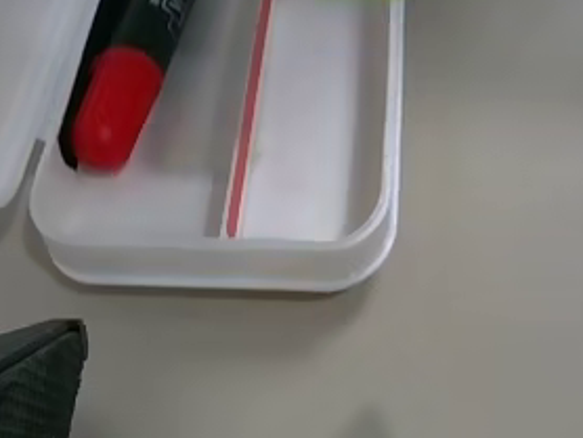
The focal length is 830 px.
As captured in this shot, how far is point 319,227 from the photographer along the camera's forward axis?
17.8 centimetres

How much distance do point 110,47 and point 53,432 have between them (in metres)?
0.128

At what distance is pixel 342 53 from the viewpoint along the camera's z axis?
8.16 inches

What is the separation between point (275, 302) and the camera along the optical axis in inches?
6.77

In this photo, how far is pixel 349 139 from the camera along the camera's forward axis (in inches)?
7.57

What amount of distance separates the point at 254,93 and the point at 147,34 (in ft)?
0.095

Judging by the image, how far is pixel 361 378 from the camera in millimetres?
159

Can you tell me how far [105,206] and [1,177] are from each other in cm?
3.2

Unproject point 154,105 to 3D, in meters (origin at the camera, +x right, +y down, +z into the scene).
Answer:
(-0.033, -0.027, 0.205)

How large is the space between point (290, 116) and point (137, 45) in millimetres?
39

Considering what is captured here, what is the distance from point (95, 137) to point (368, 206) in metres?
0.061

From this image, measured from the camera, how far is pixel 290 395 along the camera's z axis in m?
0.158

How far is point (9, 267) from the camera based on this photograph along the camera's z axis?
184 mm

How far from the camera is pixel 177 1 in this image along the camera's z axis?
21.0 centimetres

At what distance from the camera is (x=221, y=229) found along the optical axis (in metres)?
0.177

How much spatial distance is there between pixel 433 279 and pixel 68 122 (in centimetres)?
8.7

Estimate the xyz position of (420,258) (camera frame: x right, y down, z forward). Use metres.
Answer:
(0.027, 0.009, 0.173)

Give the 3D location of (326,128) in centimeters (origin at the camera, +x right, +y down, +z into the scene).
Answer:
(0.8, -2.1, 19.5)
